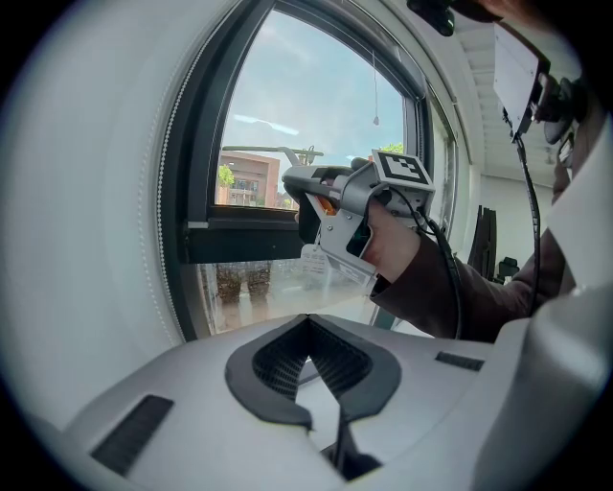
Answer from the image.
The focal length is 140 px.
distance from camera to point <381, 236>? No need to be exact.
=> 14 cm
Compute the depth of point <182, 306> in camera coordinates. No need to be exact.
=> 19 cm
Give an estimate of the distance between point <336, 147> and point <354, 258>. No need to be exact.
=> 41 cm
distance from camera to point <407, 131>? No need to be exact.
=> 55 cm
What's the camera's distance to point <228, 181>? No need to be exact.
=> 27 cm
